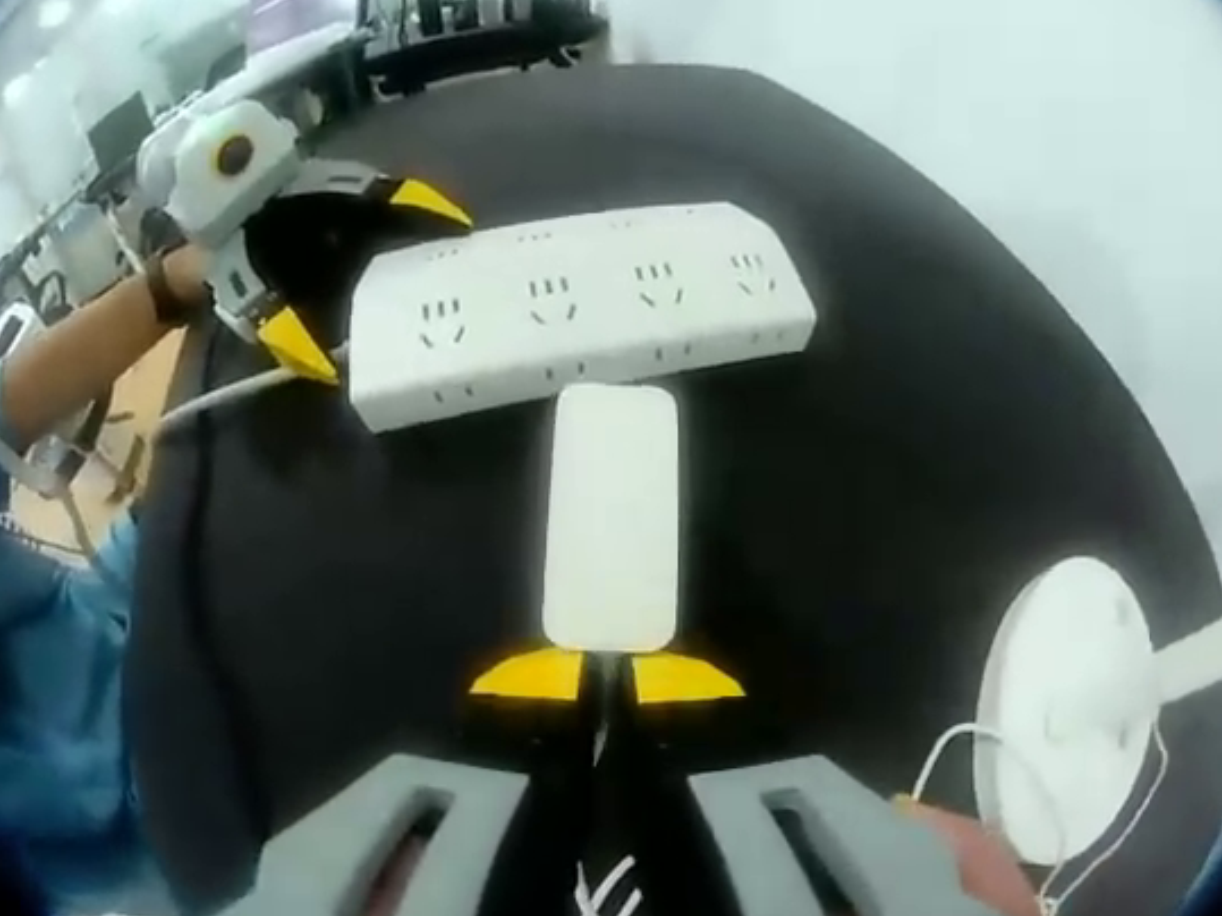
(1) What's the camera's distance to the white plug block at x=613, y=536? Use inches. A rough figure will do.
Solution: 4 inches.
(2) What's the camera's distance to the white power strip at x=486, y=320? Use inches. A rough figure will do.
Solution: 7 inches.
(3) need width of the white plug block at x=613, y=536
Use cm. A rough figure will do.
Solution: 3 centimetres.
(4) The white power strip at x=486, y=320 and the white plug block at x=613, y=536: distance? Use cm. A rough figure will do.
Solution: 11 centimetres.
